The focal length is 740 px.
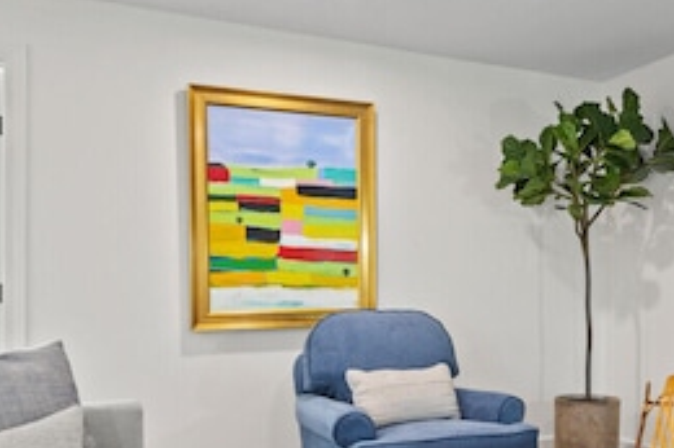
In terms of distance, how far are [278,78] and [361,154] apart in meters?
0.61

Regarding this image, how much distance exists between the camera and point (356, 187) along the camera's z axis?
4.40m

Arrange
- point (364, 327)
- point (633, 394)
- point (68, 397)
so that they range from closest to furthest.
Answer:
point (68, 397)
point (364, 327)
point (633, 394)

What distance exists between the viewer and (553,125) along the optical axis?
4.44 m

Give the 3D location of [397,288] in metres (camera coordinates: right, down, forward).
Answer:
(0.39, 0.39, 4.45)

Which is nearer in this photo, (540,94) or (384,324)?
(384,324)

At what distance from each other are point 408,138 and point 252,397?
1750 mm

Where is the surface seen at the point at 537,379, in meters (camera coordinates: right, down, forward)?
(1.33, 1.03, 4.69)

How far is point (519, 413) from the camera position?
3253 mm

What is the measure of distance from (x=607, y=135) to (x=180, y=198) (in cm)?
238

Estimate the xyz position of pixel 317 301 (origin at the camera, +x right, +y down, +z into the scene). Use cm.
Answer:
(-8, 45, 431)

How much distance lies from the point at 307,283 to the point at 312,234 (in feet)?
0.92

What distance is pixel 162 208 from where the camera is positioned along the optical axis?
4.18m

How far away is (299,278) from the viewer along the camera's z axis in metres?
4.30

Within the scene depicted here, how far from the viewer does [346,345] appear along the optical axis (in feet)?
12.0

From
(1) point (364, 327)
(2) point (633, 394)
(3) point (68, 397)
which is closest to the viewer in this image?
(3) point (68, 397)

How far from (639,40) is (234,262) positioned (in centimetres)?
259

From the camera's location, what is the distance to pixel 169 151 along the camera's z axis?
421 cm

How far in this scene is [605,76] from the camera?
4.84m

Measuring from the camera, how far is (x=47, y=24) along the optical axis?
4.09 metres

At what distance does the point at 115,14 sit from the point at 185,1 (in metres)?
0.39

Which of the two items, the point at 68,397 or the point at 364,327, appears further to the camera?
the point at 364,327
